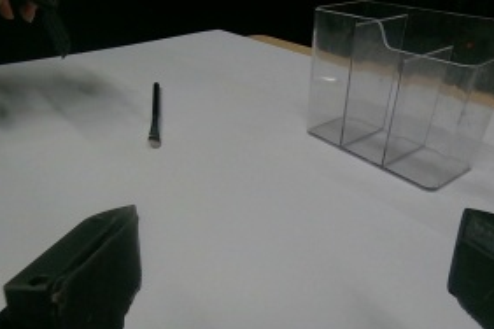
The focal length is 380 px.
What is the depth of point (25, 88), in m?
0.44
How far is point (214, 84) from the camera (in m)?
0.45
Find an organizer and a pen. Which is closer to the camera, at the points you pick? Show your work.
Organizer: pixel (410, 63), depth ~ 23.8 cm
Pen: pixel (155, 142), depth ~ 32.5 cm
Comparison: 23.8 < 32.5
Closer: organizer
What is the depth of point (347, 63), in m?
0.28
